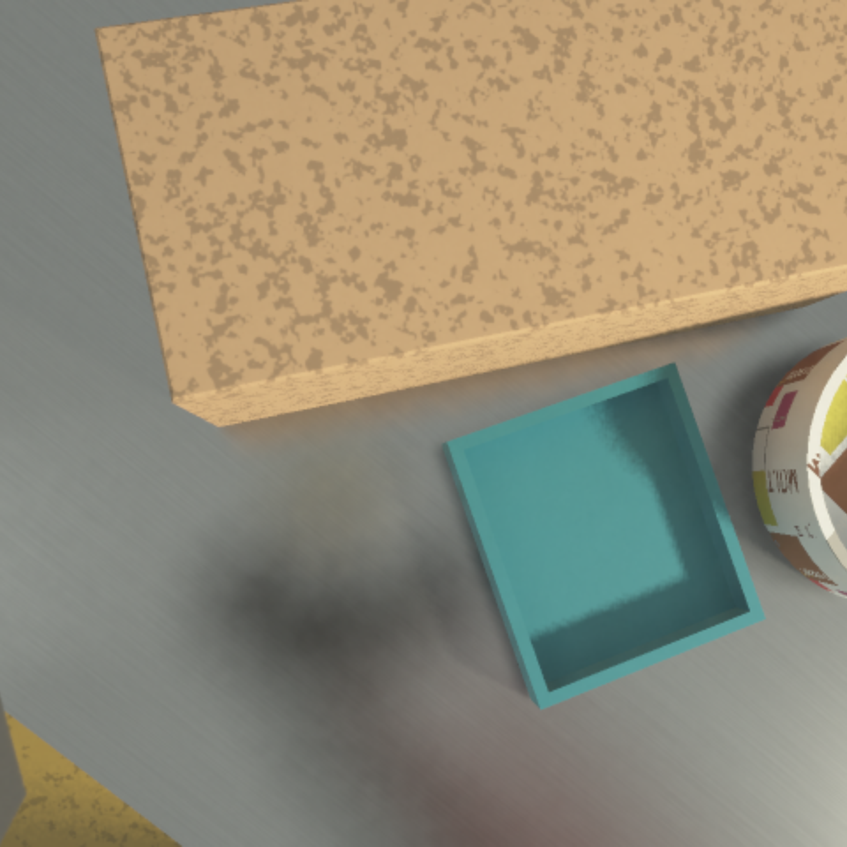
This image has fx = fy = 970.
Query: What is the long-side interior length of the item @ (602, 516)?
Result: approx. 0.08 m
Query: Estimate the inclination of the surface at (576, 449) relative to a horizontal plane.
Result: approx. 0 degrees
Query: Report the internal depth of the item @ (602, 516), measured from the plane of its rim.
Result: approx. 0.01 m
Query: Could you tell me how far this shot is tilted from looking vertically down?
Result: approx. 6 degrees
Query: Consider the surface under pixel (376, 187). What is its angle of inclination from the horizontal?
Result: approx. 0 degrees
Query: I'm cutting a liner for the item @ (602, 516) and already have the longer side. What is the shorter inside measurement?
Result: approx. 0.07 m
